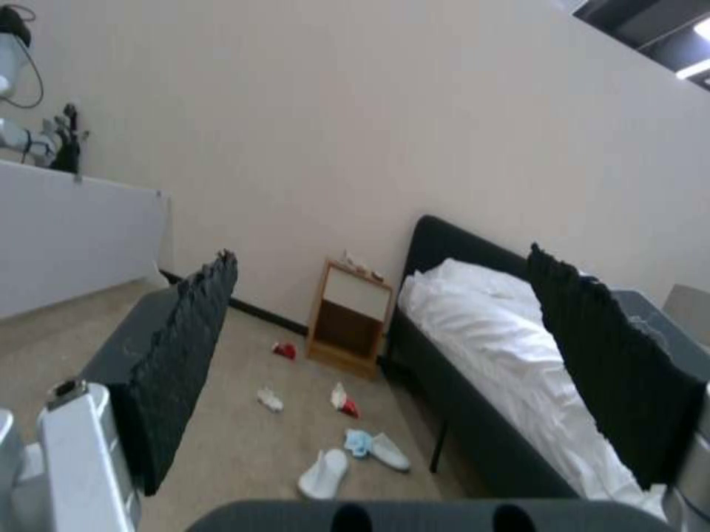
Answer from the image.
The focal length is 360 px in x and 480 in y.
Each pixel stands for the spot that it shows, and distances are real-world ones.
<question>The point at 422,68 is how far from the point at 467,235?</question>
<answer>About 2.9 feet.</answer>
<question>The point at 487,268 is how far from the point at 382,270?</question>
<answer>About 2.4 feet.</answer>
<question>The point at 671,29 is how far from the point at 226,382?</question>
<answer>About 11.8 feet.</answer>
<question>what is distance of the point at 422,68 to the camera</question>
<answer>Depth: 7.6 feet.</answer>
<question>Find the depth of the point at 671,29.</question>
<answer>Around 8.9 feet.</answer>
<question>How far does the point at 467,235 lie from the point of view of this shot?</question>
<answer>About 8.0 feet.</answer>
